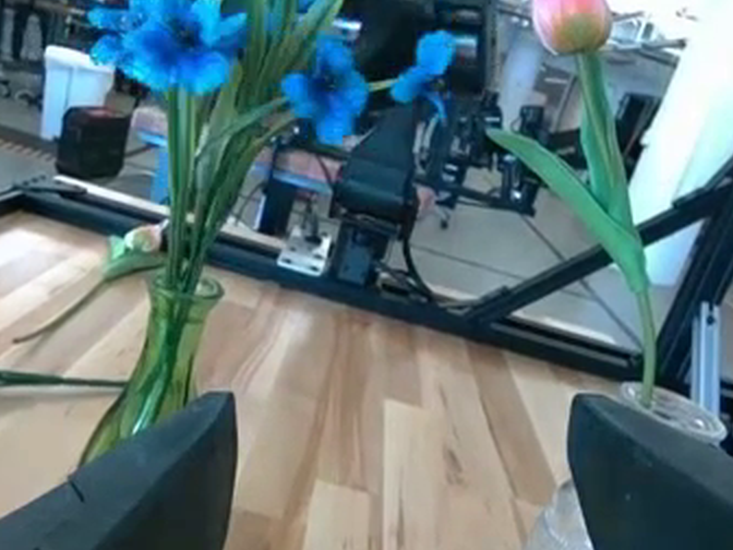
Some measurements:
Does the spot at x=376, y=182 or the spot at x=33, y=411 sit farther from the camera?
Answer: spot at x=376, y=182
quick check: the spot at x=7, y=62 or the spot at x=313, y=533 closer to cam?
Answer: spot at x=313, y=533
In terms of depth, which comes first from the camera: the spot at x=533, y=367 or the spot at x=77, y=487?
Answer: spot at x=77, y=487
